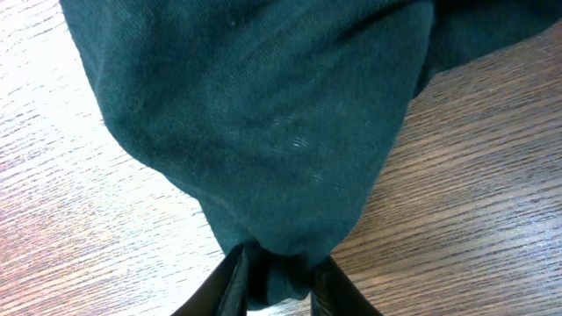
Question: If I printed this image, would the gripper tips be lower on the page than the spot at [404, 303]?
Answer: No.

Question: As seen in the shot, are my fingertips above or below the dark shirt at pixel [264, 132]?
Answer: The fingertips appear below the dark shirt at pixel [264, 132] in the shot.

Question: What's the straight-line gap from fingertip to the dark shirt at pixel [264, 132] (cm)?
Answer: About 4.4 centimetres straight-line.

